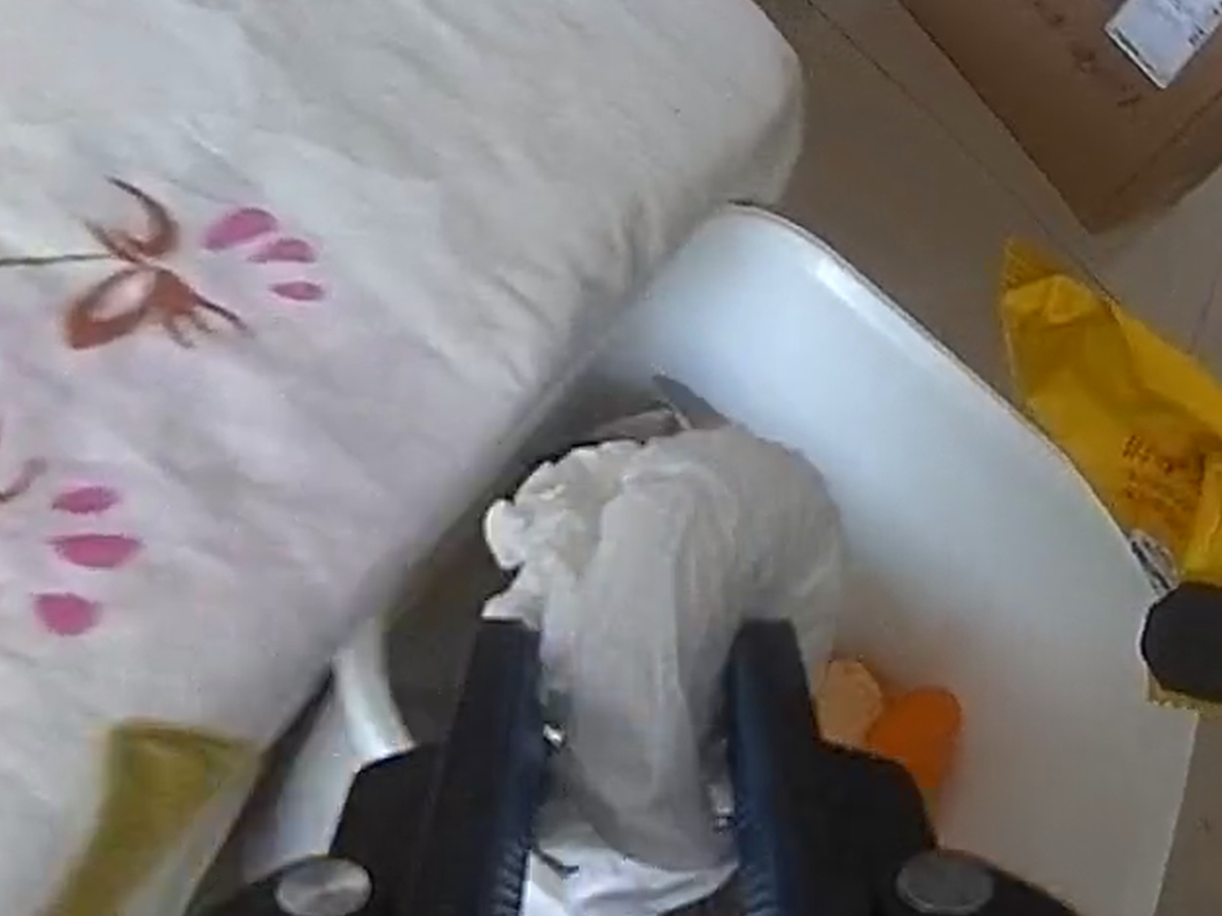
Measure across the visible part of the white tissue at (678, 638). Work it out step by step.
True size ≈ 4.6 cm
Edge pixels: (638, 444), (728, 877)
Size in pixels = √((728 − 638)² + (877 − 444)²) = 442 px
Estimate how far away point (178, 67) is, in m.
0.226
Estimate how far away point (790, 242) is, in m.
0.365
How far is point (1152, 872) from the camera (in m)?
0.288
